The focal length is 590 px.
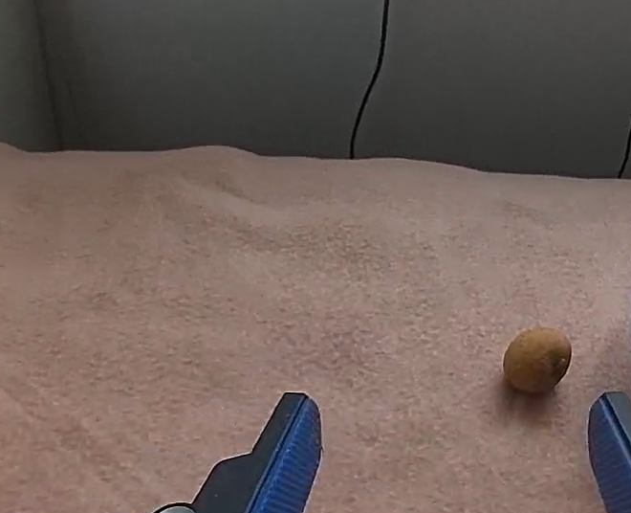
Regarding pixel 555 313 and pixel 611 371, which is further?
pixel 555 313

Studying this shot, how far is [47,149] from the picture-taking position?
46.4cm

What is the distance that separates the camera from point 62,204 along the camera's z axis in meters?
0.291

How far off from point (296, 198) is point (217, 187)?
0.042 meters

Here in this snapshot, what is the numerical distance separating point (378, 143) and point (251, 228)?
219 mm

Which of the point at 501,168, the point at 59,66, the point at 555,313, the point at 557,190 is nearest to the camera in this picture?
the point at 555,313

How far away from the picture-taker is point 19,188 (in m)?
0.297

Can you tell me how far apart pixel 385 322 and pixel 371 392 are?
0.036 metres

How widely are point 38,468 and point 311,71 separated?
337 millimetres

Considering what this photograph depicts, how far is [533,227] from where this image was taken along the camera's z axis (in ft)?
0.959

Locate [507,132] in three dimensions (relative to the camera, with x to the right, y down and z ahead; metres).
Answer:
(0.156, -0.104, 0.461)

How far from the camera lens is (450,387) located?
0.222 m

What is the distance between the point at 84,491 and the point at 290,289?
4.81 inches

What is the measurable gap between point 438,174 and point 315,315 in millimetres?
122

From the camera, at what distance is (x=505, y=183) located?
12.55 inches

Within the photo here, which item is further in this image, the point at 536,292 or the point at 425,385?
the point at 536,292

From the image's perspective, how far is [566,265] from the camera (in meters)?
0.271

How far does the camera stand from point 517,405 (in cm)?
21.5

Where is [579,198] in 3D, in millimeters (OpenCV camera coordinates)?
(152, -34, 314)

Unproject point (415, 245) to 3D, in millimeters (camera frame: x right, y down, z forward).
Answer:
(47, -5, 275)

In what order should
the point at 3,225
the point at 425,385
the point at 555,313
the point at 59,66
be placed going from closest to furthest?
1. the point at 425,385
2. the point at 555,313
3. the point at 3,225
4. the point at 59,66

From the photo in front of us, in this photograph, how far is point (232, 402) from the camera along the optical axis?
216 millimetres

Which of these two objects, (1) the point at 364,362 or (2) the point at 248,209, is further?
(2) the point at 248,209
